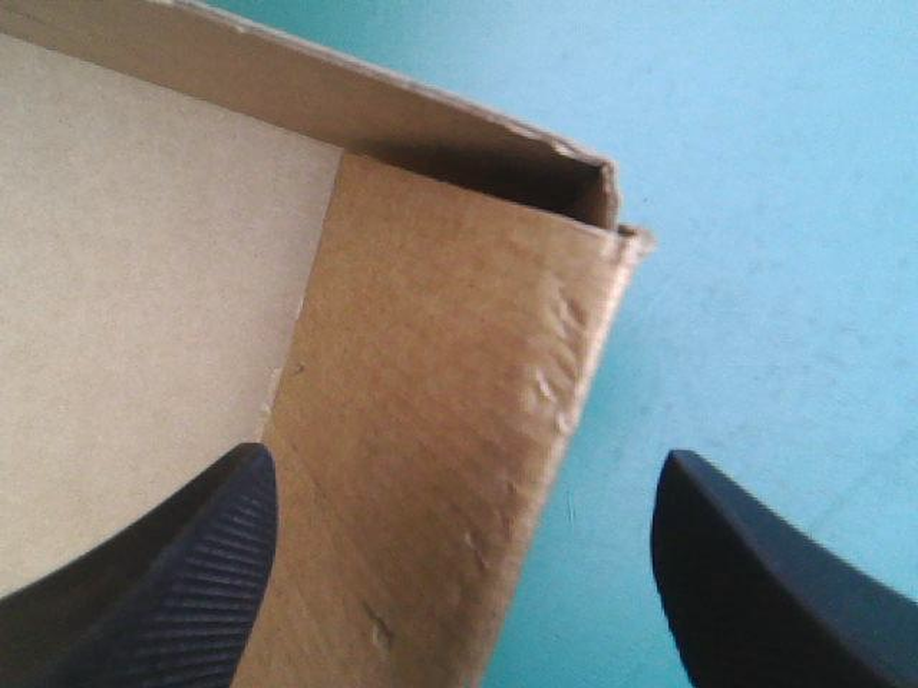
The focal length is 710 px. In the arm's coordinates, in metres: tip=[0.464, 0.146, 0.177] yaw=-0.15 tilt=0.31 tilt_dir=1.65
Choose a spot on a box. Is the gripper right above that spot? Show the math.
Box: at (268, 240)
Spot straight below the gripper: (464, 497)
Gap right in the image ≈ -0.062 m
Gap up in the image ≈ 0.047 m
Image right, in the arm's axes = (cos(yaw), sin(yaw)) = (cos(-0.15), sin(-0.15)) = (0.989, -0.149)
Image up, in the arm's axes = (-sin(yaw), cos(yaw)) = (0.149, 0.989)
Move = gap right × image right + gap up × image up = -0.062 × (0.989, -0.149) + 0.047 × (0.149, 0.989) = (-0.054, 0.056) m
Goal = tip + move = (0.464, 0.146) + (-0.054, 0.056) = (0.410, 0.202) m
Distance to move = √((-0.054)² + 0.056²) = 0.078 m
Lined up (within 0.02 m)? 0.078 ≥ 0.02, so no
